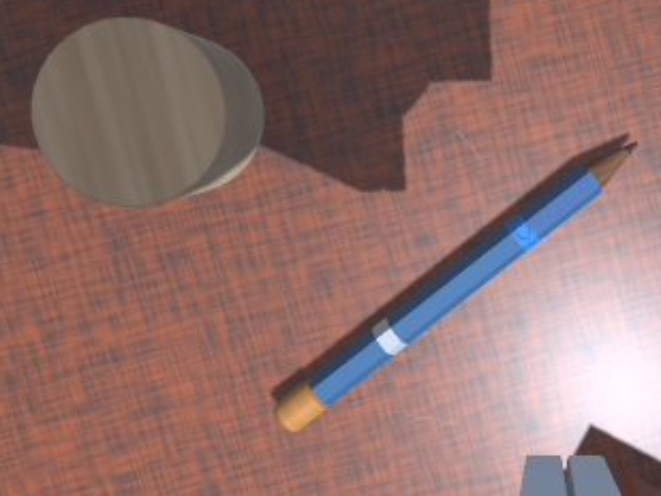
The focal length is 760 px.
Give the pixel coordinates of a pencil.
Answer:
(448,291)

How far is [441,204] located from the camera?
20.5 cm

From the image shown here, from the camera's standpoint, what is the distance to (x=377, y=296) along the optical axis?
0.21 metres

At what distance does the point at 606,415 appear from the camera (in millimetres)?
207

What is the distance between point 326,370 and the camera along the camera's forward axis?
0.690 ft

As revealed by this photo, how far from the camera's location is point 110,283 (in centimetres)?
22.2

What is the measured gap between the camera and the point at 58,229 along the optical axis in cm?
22.2

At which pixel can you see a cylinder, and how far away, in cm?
(144, 112), 17.6 cm
